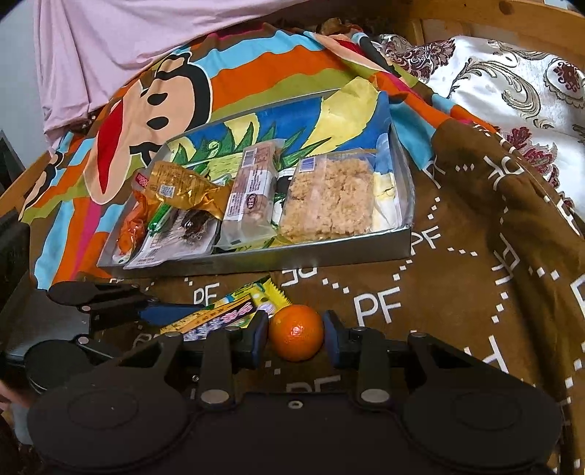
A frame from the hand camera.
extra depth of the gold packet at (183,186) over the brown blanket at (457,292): 8.9 centimetres.
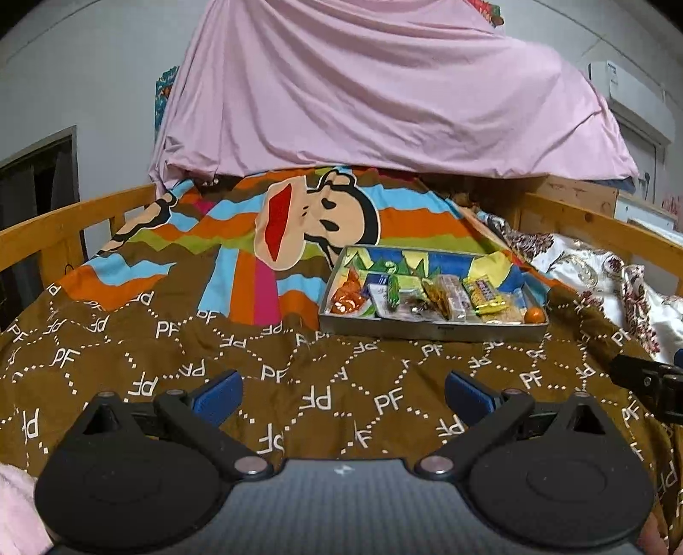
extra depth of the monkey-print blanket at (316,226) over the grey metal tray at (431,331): 24.7 centimetres.
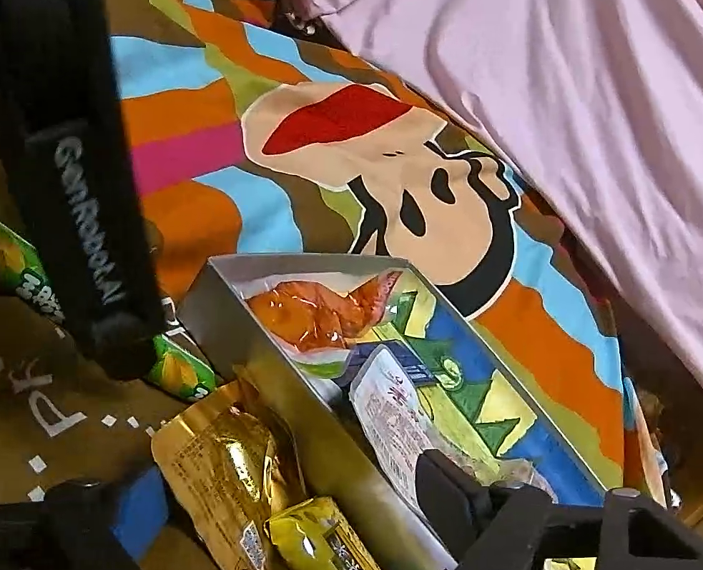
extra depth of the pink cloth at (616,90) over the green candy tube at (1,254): 57.6 centimetres.
